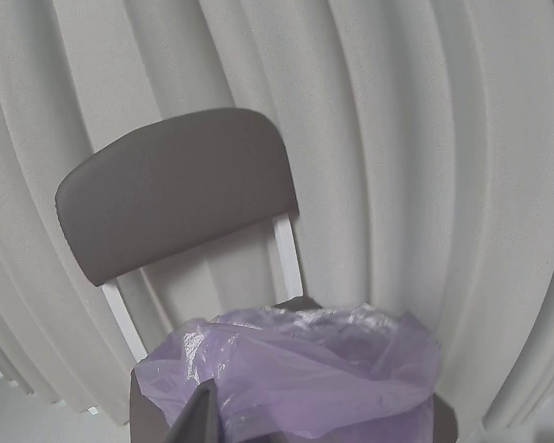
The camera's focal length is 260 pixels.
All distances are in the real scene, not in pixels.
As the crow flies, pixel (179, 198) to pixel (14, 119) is 33.4 centimeters.
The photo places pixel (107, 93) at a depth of 35.6 centimeters.
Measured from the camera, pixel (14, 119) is 27.7 centimeters away.
